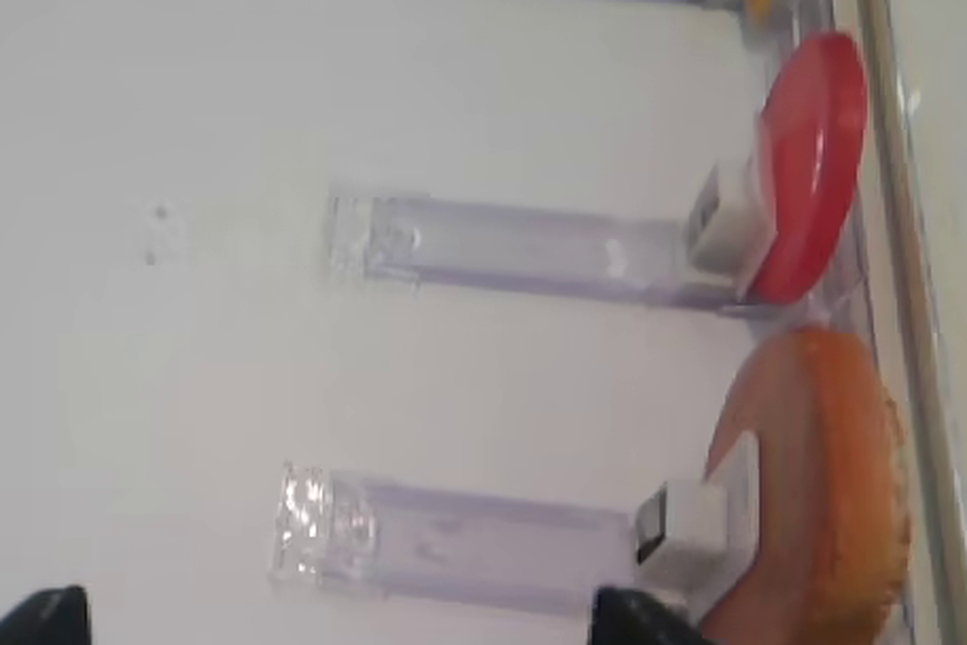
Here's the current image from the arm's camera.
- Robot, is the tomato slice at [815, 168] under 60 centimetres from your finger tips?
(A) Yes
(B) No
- A
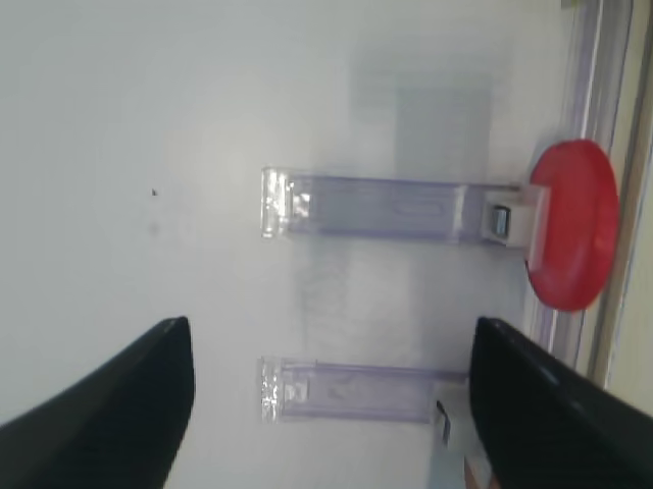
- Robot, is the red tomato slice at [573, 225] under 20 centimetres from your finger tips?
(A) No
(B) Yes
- B
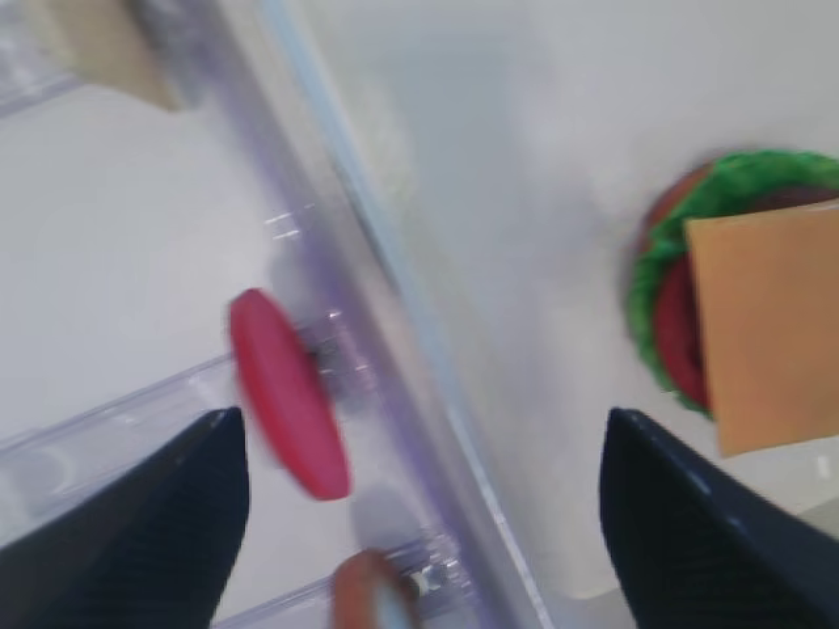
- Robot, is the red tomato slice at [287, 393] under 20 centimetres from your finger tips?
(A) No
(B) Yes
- B
